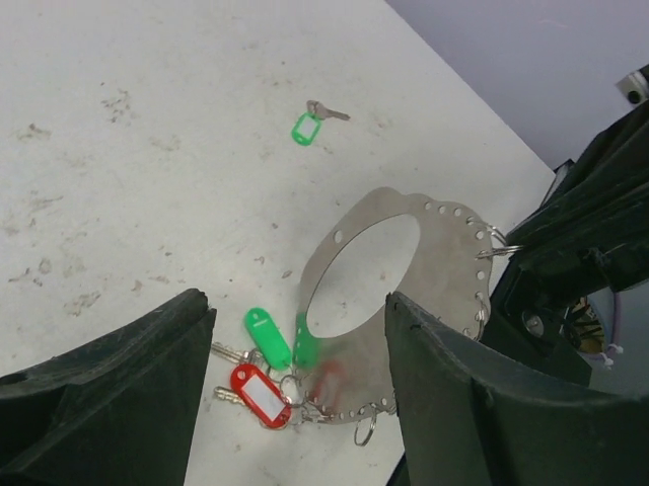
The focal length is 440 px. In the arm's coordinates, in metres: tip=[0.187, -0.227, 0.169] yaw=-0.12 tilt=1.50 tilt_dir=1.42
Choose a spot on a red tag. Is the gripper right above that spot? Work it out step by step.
Red tag: at (260, 394)
Spot straight below the gripper: (180, 407)
Error right in the picture ≈ 0.050 m
Error up in the picture ≈ 0.015 m
Picture right, in the arm's axes = (cos(yaw), sin(yaw)) = (cos(-0.12), sin(-0.12)) = (0.993, -0.120)
Picture up, in the arm's axes = (-sin(yaw), cos(yaw)) = (0.120, 0.993)
Move = error right × picture right + error up × picture up = 0.050 × (0.993, -0.120) + 0.015 × (0.120, 0.993) = (0.051, 0.009) m
New position = tip + move = (0.187, -0.227) + (0.051, 0.009) = (0.238, -0.218) m
Distance to move = √(0.051² + 0.009²) = 0.052 m
Lined up (within 0.02 m)? 0.052 ≥ 0.02, so no
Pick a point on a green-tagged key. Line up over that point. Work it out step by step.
Green-tagged key: at (260, 324)
Spot straight below the gripper: (180, 407)
Error right in the picture ≈ 0.045 m
Error up in the picture ≈ 0.063 m
Picture right, in the arm's axes = (cos(yaw), sin(yaw)) = (cos(-0.12), sin(-0.12)) = (0.993, -0.120)
Picture up, in the arm's axes = (-sin(yaw), cos(yaw)) = (0.120, 0.993)
Move = error right × picture right + error up × picture up = 0.045 × (0.993, -0.120) + 0.063 × (0.120, 0.993) = (0.052, 0.057) m
New position = tip + move = (0.187, -0.227) + (0.052, 0.057) = (0.239, -0.170) m
Distance to move = √(0.052² + 0.057²) = 0.077 m
Lined up already (within 0.02 m)? 0.077 ≥ 0.02, so no
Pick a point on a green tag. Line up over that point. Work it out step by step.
Green tag: at (307, 126)
Spot straight below the gripper: (180, 407)
Error right in the picture ≈ 0.075 m
Error up in the picture ≈ 0.289 m
Picture right, in the arm's axes = (cos(yaw), sin(yaw)) = (cos(-0.12), sin(-0.12)) = (0.993, -0.120)
Picture up, in the arm's axes = (-sin(yaw), cos(yaw)) = (0.120, 0.993)
Move = error right × picture right + error up × picture up = 0.075 × (0.993, -0.120) + 0.289 × (0.120, 0.993) = (0.109, 0.278) m
New position = tip + move = (0.187, -0.227) + (0.109, 0.278) = (0.296, 0.051) m
Distance to move = √(0.109² + 0.278²) = 0.299 m
Lined up already (within 0.02 m)? 0.299 ≥ 0.02, so no
